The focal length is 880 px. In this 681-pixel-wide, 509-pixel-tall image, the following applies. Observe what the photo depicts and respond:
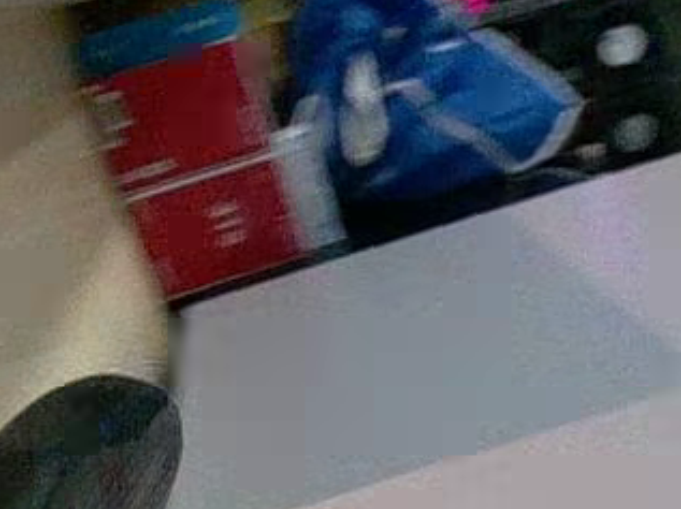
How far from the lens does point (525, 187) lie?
0.949 metres

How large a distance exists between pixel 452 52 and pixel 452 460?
0.612 metres

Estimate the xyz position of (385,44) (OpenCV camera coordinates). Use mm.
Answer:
(48, -217, 940)

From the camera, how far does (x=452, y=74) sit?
36.94 inches

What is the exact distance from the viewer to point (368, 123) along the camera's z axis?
0.881 meters

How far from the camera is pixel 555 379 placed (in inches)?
18.76

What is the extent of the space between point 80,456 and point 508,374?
441 millimetres

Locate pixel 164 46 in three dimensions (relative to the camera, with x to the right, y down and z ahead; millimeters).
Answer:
(-163, -192, 850)

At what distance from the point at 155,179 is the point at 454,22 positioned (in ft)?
1.212

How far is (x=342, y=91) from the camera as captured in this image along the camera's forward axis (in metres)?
0.908

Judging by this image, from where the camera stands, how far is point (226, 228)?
33.87 inches

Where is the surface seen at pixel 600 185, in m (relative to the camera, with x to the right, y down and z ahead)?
(0.238, -0.062, 0.802)

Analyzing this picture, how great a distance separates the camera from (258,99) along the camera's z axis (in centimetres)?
84.3

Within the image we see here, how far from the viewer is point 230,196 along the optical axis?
85.5 cm

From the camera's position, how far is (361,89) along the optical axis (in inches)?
35.53

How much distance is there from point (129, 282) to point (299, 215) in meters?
0.181

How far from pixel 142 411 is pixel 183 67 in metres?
0.772
